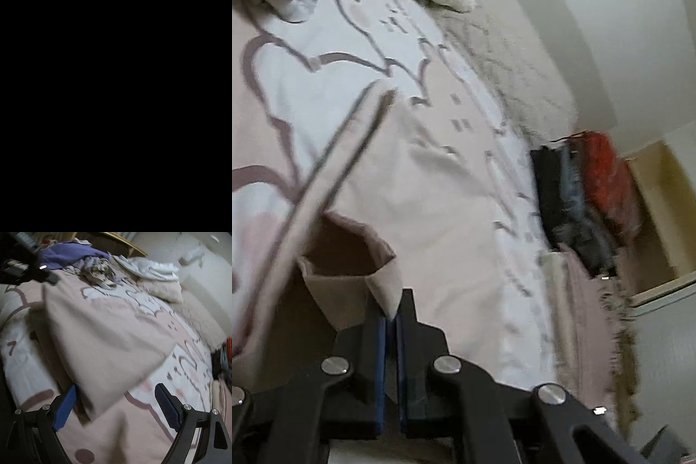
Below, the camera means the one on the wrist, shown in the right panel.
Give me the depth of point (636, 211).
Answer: 1680 millimeters
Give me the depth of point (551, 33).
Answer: 1214 millimeters
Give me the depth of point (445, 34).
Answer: 742 millimeters
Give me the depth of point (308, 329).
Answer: 154 millimeters
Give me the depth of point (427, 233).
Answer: 294 millimeters
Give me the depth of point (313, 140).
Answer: 228 millimeters
